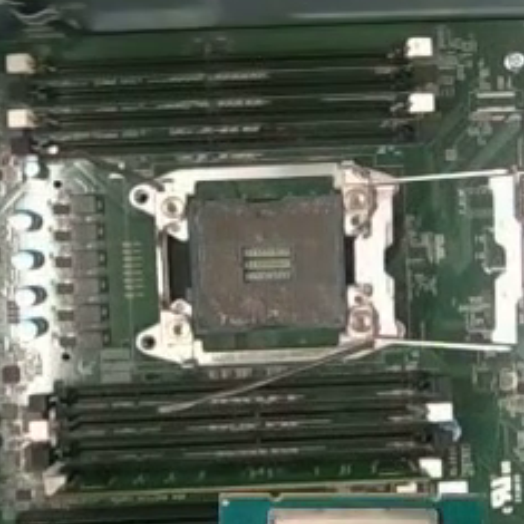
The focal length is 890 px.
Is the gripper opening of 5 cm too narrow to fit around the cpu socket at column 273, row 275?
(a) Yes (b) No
a
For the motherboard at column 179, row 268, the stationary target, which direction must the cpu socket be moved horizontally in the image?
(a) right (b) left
b
